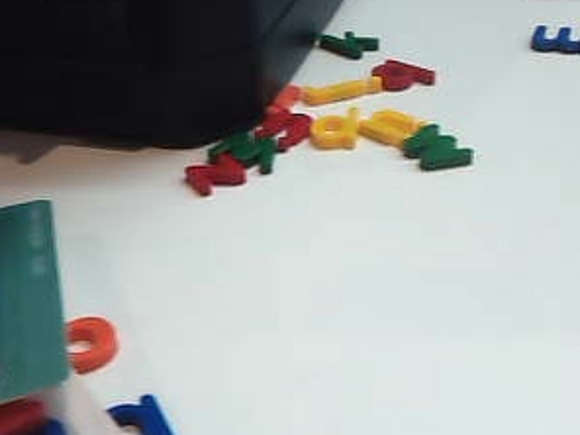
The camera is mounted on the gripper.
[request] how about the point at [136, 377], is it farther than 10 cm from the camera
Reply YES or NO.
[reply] YES
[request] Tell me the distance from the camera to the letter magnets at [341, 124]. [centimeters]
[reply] 43.4 cm
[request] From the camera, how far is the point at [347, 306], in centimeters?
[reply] 32.4 cm
